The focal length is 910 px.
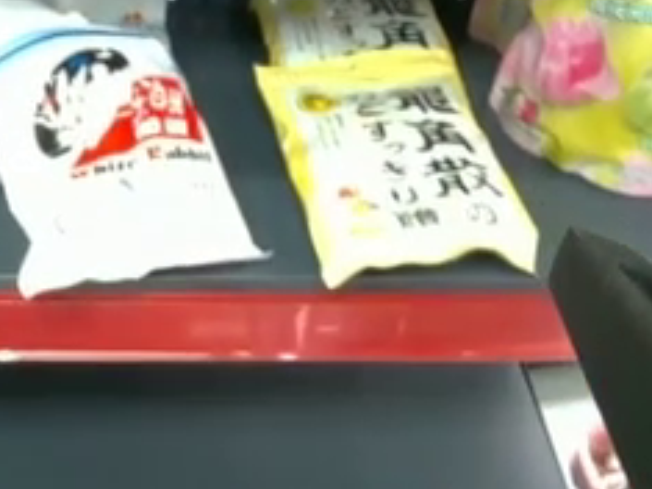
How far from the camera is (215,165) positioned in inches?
19.74

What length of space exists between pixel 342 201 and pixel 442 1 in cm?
24.8

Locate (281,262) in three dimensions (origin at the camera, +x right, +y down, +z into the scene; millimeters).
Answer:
(-24, 11, 495)

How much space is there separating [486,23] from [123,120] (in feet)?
0.968

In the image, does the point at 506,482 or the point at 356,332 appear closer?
the point at 356,332

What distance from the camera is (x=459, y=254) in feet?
1.635

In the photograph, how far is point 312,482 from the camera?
82.6 cm

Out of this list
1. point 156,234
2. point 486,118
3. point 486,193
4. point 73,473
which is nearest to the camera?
point 156,234

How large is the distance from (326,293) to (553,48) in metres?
0.203

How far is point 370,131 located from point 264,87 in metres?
0.077

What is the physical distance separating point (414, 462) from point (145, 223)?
0.484 metres

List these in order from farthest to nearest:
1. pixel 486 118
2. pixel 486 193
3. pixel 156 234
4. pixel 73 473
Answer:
1. pixel 73 473
2. pixel 486 118
3. pixel 486 193
4. pixel 156 234

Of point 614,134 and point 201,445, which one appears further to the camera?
point 201,445

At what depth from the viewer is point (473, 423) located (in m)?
0.903

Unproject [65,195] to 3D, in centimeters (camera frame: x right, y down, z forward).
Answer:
(-13.5, -2.5, 46.5)

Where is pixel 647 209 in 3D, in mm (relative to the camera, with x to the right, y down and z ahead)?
(183, -19, 584)

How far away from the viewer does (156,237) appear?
0.462 m

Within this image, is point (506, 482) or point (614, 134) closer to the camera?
point (614, 134)

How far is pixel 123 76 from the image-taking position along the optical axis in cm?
49.9

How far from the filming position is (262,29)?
64.3 cm

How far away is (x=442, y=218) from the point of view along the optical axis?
0.511m

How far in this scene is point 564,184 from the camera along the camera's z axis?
58.6 cm

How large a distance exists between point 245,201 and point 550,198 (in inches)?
7.13
